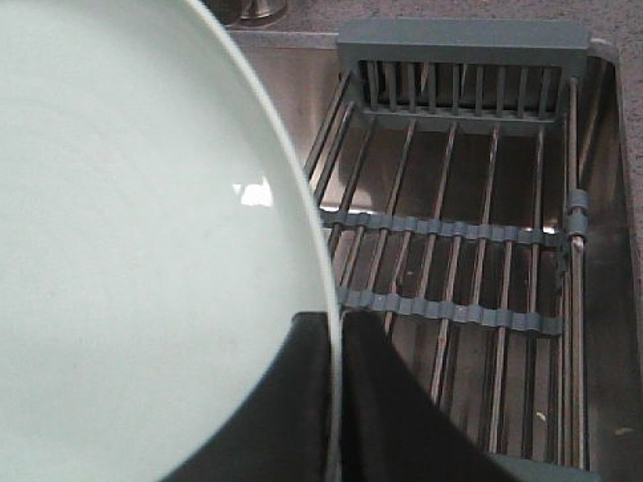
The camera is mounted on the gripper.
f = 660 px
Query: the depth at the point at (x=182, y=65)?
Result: 138 mm
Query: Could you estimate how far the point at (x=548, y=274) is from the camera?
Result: 380 mm
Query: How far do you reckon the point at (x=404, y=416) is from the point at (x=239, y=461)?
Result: 22 mm
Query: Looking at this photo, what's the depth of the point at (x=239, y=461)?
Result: 73 mm
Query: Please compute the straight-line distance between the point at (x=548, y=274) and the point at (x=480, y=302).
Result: 47 mm
